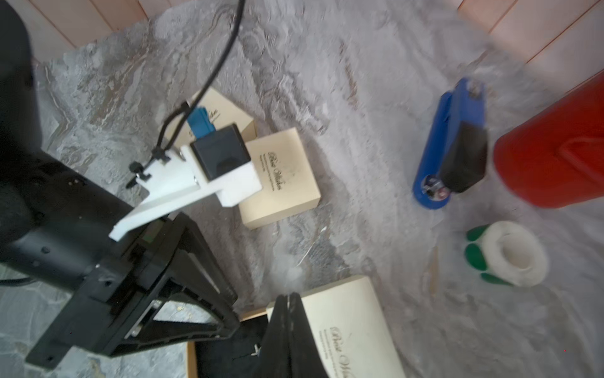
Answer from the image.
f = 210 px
In a selfie-style mirrored version of this photo, is the blue stapler on the left side?
[1] no
[2] yes
=> 2
Taking image rows numbered from the bottom, is the row of the tape roll minus the row of the blue stapler positive or negative?
[1] negative
[2] positive
=> 1
Suppose the blue stapler gets bumped leftward in the photo. Does that move it toward the centre?
[1] yes
[2] no
=> 1
